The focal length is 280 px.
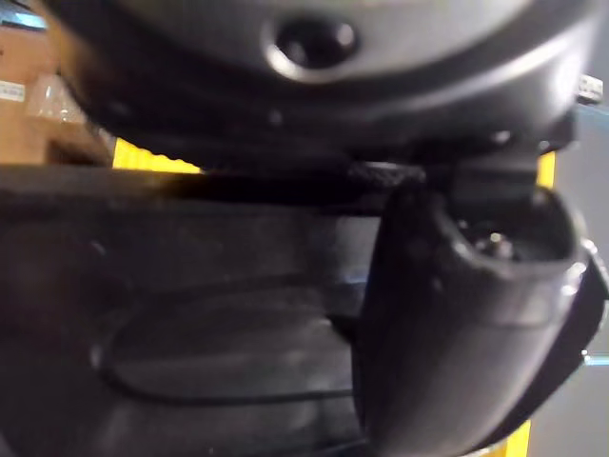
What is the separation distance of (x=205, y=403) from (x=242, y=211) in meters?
0.057

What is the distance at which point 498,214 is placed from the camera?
0.048 meters

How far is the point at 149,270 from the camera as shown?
6.7cm

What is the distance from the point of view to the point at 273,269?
0.072m

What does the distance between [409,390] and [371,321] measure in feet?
0.047

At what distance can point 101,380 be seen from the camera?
75 millimetres

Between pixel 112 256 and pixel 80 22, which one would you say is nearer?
pixel 80 22

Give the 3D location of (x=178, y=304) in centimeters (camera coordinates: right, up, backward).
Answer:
(-3.5, -1.5, -7.1)

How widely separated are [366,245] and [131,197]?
5.5 cm

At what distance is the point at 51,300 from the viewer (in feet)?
0.217

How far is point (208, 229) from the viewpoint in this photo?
6.6 centimetres

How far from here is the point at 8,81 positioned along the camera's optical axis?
0.493 m

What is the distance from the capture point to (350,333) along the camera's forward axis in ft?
0.266

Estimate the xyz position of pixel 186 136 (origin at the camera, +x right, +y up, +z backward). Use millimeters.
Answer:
(-21, 17, -46)

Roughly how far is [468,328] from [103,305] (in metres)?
0.079

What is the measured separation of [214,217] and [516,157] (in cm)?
5.9

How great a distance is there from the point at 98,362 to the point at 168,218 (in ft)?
0.143

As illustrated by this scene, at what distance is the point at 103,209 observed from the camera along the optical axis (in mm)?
62

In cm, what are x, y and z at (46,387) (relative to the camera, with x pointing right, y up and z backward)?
(-7.0, -3.7, -7.2)

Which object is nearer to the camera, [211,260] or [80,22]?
[80,22]
